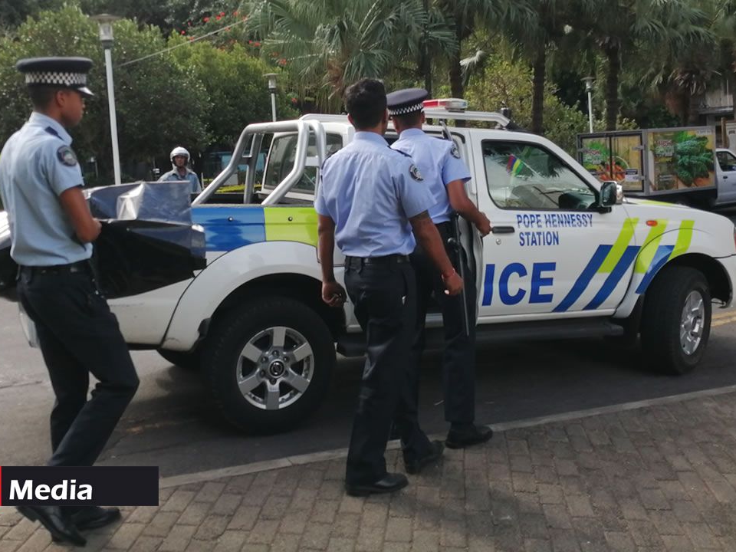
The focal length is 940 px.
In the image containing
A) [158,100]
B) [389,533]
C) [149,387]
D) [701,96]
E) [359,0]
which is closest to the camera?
[389,533]

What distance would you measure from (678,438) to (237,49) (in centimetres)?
3133

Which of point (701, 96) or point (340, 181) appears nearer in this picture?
point (340, 181)

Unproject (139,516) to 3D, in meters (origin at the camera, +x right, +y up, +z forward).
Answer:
(-1.05, -1.10, 4.27)

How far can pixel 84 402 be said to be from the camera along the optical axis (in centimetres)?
423

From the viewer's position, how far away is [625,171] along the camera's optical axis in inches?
825

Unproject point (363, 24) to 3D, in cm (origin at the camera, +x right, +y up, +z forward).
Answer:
(-8, 484, 1815)

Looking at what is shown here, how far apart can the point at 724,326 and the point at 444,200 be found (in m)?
4.66

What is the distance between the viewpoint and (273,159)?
276 inches

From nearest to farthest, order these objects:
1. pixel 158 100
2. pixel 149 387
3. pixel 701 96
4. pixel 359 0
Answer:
pixel 149 387 → pixel 359 0 → pixel 158 100 → pixel 701 96

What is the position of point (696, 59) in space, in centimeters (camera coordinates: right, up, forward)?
(940, 620, 2736)

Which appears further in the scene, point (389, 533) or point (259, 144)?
point (259, 144)

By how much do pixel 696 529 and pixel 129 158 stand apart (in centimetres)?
2750

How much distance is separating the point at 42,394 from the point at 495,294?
3339mm

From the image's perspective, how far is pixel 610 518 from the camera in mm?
4271

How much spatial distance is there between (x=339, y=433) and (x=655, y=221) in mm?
2827

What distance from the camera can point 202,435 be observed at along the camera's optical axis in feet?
18.7

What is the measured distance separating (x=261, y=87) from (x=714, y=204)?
1700 cm

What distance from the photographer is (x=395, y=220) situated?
14.6 ft

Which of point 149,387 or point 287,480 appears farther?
point 149,387

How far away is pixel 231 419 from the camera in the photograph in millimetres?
5452

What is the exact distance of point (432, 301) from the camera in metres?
5.46

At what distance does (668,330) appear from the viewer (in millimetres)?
6798
